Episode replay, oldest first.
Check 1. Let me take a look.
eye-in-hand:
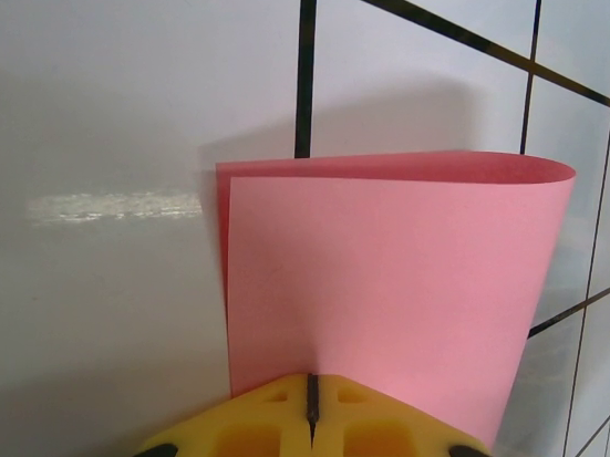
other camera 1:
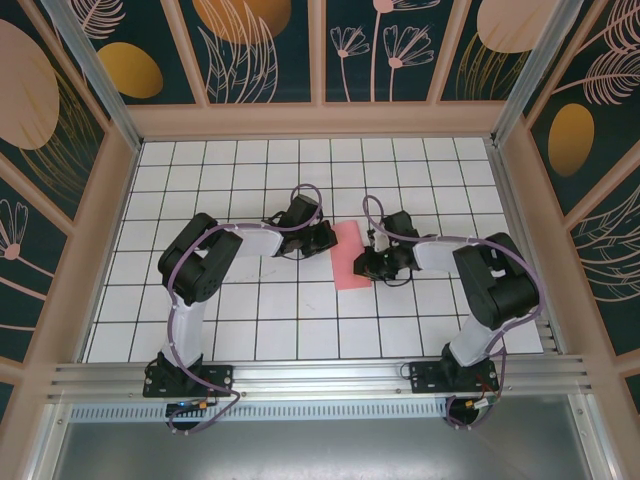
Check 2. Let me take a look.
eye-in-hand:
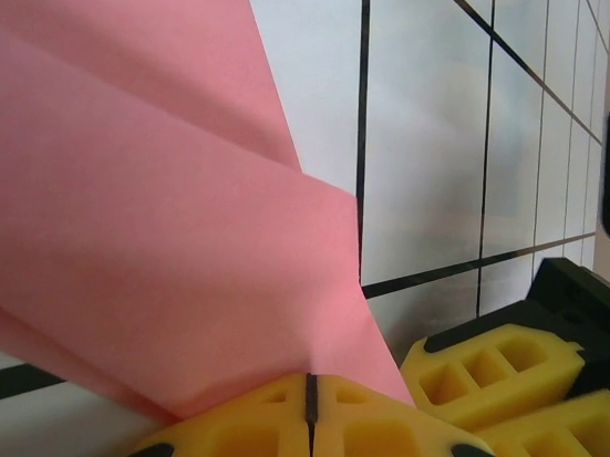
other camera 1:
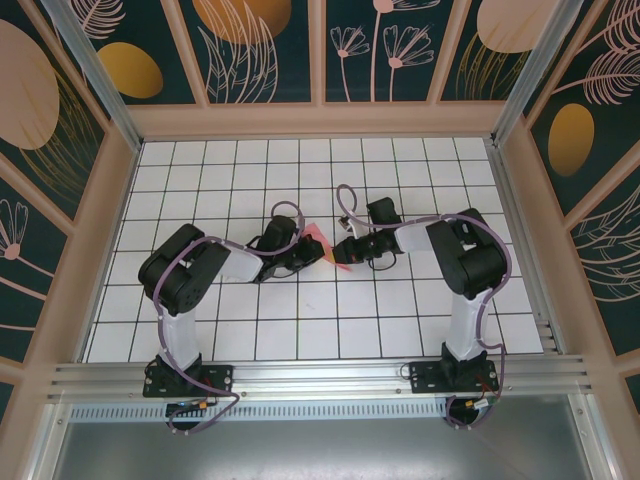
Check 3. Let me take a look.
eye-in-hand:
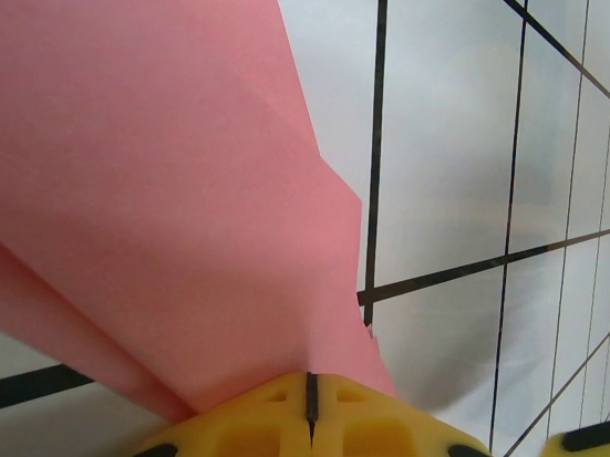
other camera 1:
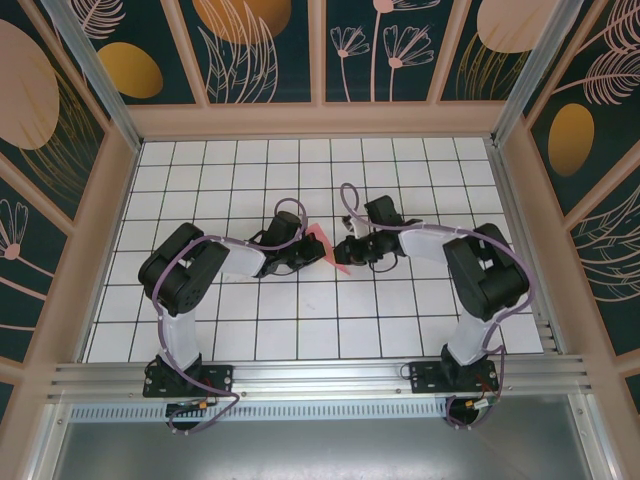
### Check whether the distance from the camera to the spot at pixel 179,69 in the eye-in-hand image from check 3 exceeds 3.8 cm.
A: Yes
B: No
A

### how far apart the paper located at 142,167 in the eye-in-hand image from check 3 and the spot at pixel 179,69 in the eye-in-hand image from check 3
1.7 cm

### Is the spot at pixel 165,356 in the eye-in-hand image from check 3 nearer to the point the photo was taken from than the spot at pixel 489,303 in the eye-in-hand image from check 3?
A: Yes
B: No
A

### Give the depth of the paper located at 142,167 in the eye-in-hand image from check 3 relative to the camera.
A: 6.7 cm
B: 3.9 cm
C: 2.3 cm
A

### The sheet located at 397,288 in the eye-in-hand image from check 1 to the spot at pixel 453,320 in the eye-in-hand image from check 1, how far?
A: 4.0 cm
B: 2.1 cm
B

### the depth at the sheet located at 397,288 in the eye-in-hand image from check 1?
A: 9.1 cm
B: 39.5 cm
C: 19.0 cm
A

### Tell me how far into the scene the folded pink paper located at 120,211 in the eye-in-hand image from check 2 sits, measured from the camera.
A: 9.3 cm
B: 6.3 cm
B

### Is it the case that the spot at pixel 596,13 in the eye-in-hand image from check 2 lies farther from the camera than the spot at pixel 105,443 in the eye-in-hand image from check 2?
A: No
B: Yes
B

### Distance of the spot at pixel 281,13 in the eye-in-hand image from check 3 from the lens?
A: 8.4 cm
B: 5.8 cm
A

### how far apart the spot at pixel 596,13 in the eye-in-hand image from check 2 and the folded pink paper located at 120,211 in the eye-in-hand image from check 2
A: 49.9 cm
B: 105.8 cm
A

